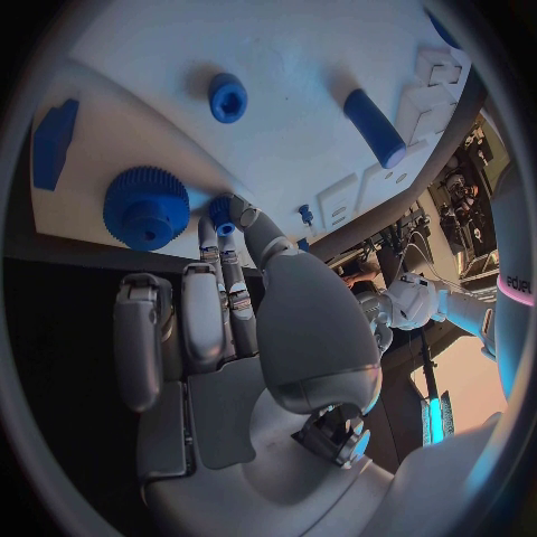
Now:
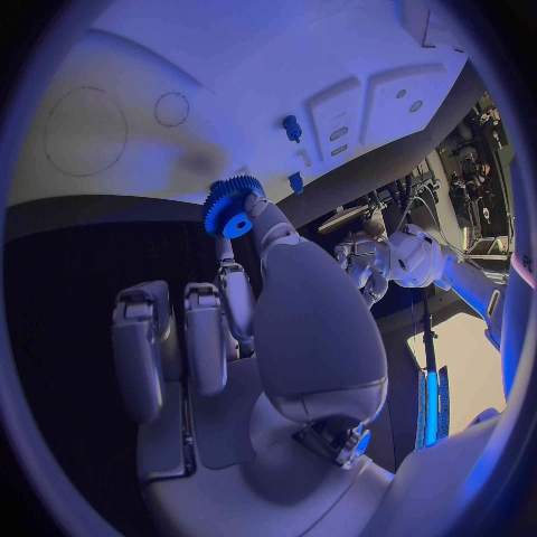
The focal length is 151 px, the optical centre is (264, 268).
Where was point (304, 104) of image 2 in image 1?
[315, 197]
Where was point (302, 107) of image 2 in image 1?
[313, 199]
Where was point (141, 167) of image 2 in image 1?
[189, 238]
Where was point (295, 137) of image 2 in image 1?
[308, 221]
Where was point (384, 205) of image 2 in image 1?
[378, 246]
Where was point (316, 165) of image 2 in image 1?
[319, 231]
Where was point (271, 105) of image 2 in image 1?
[292, 200]
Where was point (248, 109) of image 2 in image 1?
[277, 204]
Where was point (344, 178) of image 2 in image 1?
[341, 235]
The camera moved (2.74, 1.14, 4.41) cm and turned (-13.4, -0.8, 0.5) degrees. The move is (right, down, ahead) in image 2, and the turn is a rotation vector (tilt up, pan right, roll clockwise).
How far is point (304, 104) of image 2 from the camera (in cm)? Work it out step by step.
Match in image 1: (315, 197)
Lens distortion: too large to triangulate
Depth: about 10.2 cm
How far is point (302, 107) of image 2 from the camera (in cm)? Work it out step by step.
Match in image 1: (313, 199)
Lens distortion: too large to triangulate
Depth: about 10.5 cm
